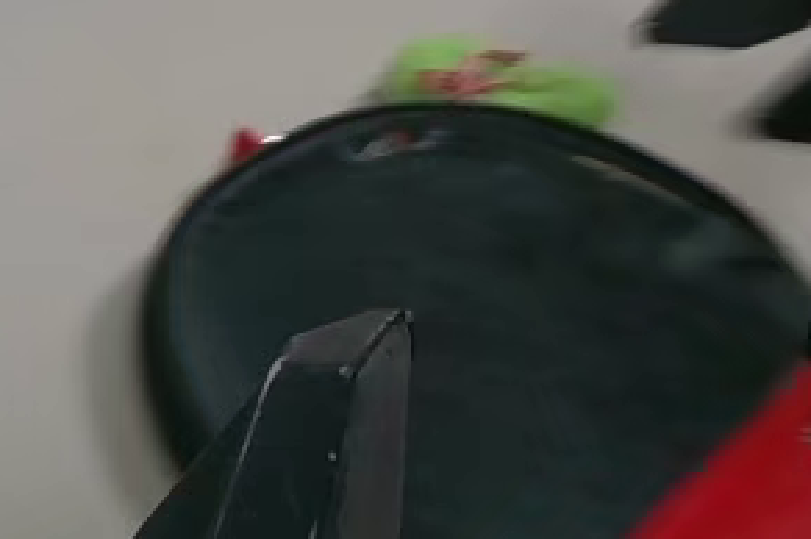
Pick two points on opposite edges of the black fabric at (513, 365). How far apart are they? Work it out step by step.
True size ≈ 15.0 cm
Edge pixels: (201, 192), (697, 467)
Size in pixels = √((697 − 201)² + (467 − 192)²) = 567 px
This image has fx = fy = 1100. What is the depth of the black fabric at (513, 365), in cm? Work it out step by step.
Depth = focal length × true size / size in pixels = 1100 × 15.0 / 567 = 29.1 cm
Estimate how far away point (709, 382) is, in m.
0.28
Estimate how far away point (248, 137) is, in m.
0.33
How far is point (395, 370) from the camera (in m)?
0.10
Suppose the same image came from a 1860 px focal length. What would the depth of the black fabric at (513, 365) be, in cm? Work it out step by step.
Depth = focal length × true size / size in pixels = 1860 × 15.0 / 567 = 49.2 cm
